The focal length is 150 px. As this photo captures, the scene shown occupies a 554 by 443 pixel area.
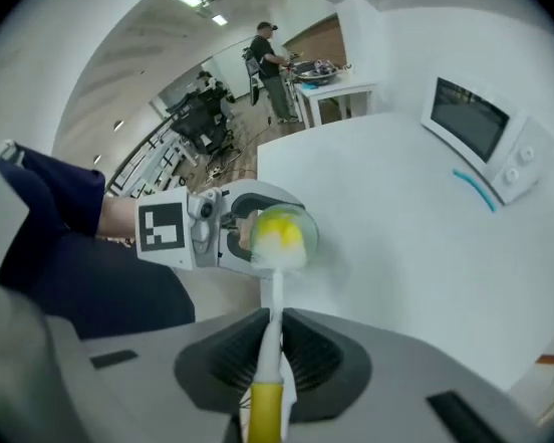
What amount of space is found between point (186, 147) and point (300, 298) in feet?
11.427

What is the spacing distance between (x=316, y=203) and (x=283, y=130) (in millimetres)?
2277

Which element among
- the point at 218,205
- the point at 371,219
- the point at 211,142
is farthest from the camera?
the point at 211,142

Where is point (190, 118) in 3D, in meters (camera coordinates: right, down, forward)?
(-0.997, -1.222, 1.453)

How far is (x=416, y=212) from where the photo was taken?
0.278 meters

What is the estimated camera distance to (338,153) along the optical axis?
45.8 centimetres

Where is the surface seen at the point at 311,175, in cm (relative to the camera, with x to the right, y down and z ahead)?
(10.3, -13.9, 44.2)

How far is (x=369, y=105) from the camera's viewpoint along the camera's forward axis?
1.010 meters

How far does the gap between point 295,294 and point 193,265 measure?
0.685 ft

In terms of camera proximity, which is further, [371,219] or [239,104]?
[239,104]

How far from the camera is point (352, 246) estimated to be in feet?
0.963

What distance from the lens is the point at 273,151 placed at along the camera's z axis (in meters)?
0.580

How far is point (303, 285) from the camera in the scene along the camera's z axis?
0.285 m

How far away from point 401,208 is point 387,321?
0.809 ft

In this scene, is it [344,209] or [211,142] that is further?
[211,142]

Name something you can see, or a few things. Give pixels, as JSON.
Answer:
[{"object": "brush", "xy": [269, 358]}, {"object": "cup", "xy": [309, 230]}]

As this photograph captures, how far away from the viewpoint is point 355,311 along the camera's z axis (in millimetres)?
227

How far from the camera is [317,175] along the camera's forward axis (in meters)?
0.434
